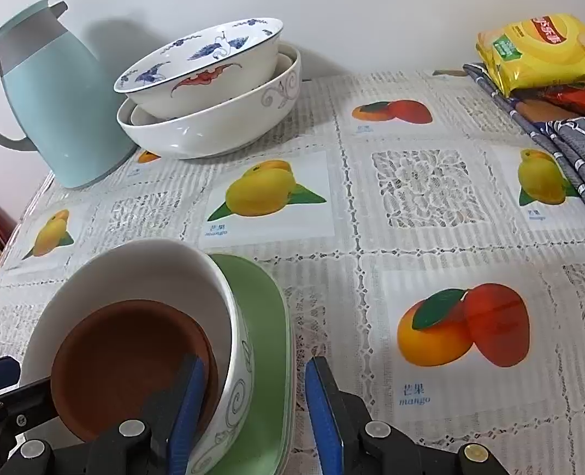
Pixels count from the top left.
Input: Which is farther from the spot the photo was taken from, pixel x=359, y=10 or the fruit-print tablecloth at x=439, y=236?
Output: pixel x=359, y=10
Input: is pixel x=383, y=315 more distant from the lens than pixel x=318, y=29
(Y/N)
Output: N
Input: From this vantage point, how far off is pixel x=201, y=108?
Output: 267 mm
